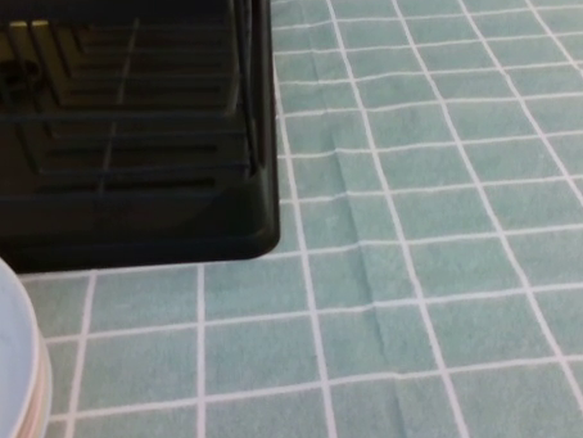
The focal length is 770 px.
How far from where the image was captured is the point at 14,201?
35.9 centimetres

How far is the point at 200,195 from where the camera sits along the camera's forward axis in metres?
0.359

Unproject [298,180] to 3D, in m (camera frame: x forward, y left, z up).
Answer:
(0.428, -0.004, 0.021)

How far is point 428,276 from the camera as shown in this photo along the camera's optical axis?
365 mm

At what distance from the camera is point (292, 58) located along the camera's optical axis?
1.759 ft

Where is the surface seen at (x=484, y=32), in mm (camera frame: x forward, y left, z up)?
(556, -139, 134)

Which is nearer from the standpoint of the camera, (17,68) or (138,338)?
(138,338)

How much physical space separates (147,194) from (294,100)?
0.546 feet

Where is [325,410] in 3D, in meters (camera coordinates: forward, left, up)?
(0.306, -0.013, -0.076)

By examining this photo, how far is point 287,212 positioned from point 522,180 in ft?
0.431

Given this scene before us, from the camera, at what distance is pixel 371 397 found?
31.1 centimetres

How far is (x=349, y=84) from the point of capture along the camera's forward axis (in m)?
0.508

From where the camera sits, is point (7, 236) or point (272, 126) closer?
point (7, 236)

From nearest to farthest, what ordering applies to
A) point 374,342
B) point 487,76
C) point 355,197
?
point 374,342 → point 355,197 → point 487,76

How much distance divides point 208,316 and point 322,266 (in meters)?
0.061

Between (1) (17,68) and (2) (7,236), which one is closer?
(2) (7,236)

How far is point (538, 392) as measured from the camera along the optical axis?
0.311 m

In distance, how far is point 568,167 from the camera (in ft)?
1.415

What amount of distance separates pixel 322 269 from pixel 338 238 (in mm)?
24

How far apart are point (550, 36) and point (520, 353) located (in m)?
0.302

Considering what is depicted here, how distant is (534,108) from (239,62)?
218 mm

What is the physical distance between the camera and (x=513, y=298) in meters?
0.353

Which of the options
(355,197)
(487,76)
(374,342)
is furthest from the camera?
(487,76)
